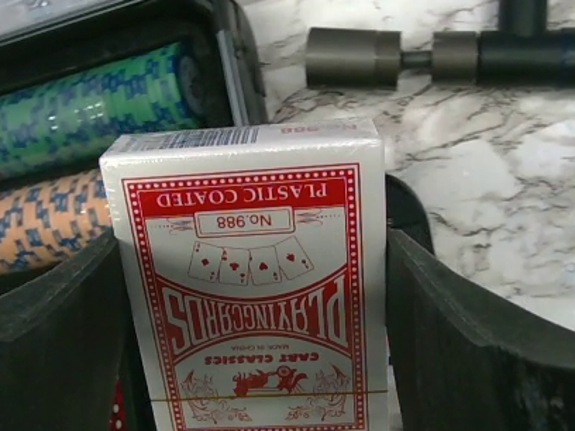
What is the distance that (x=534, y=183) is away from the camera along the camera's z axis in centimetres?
23.8

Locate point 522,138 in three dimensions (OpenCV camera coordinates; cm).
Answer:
(10.2, -3.3, 23.8)

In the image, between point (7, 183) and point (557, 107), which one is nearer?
point (557, 107)

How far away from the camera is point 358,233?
0.129m

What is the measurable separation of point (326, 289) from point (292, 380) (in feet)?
0.094

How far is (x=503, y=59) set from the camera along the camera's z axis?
21.7cm

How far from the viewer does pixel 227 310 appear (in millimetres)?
139

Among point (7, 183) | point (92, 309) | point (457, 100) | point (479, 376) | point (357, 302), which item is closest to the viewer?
point (479, 376)

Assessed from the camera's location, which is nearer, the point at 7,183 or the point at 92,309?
the point at 92,309

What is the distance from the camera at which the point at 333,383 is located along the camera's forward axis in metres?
0.147

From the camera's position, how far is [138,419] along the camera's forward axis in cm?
26.8

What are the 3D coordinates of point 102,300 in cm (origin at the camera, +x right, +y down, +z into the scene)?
(-3.9, 1.8, 11.6)

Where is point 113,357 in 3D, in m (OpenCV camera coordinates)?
(-0.039, 0.031, 0.125)

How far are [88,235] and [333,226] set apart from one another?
5.80 inches

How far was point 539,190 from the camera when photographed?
23.8cm

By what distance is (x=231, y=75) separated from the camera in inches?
8.40

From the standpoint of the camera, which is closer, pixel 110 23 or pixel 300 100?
pixel 110 23

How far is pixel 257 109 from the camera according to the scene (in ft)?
0.775

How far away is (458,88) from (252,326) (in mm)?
157

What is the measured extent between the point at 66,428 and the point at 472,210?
7.61 inches

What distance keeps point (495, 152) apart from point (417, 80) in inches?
1.83

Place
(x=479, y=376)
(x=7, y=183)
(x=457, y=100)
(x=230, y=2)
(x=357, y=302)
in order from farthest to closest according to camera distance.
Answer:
(x=7, y=183)
(x=457, y=100)
(x=230, y=2)
(x=357, y=302)
(x=479, y=376)
